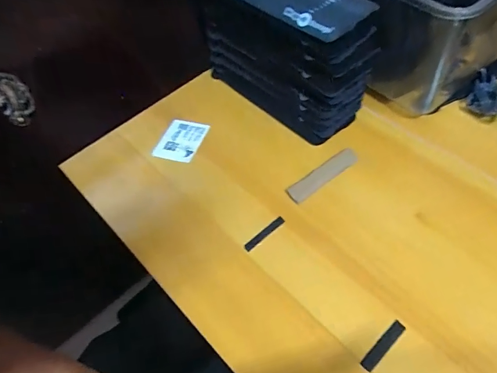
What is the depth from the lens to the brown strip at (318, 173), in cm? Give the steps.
Opposite edges: (290, 198), (355, 153)
True size parallel to the image plane ~ 8.4 cm
Size in the image = sqrt((355 - 290)**2 + (198 - 153)**2) = 79 px
Focal length ~ 370 px
Distance = focal length * true size / size in the image = 370 * 8.4 / 79 = 39.3 cm
